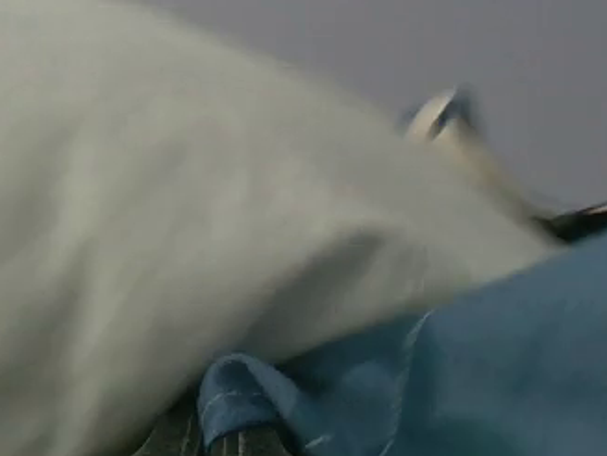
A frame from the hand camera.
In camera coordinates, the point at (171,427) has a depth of 112mm.
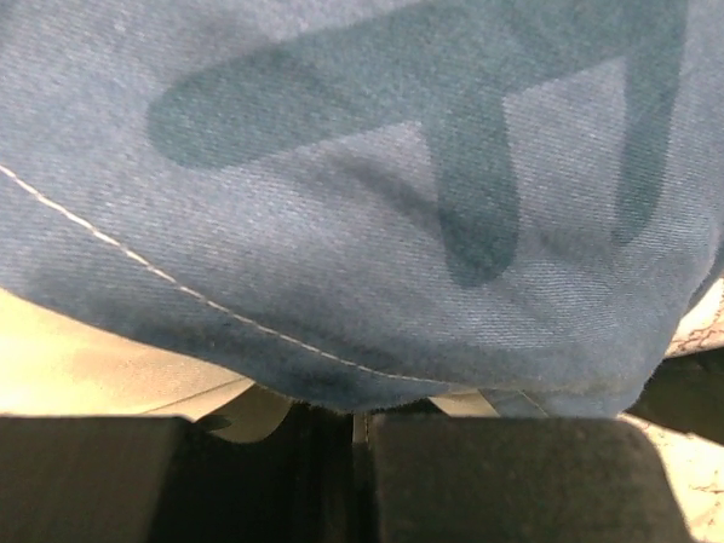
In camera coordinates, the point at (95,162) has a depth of 66mm.
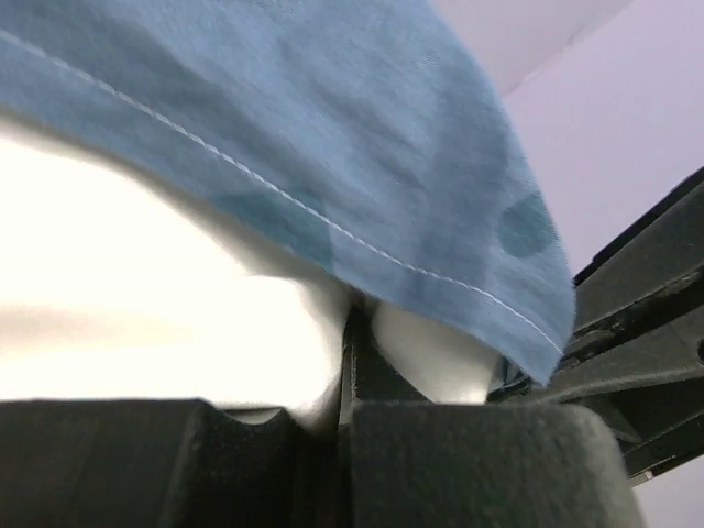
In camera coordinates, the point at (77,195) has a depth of 98mm.
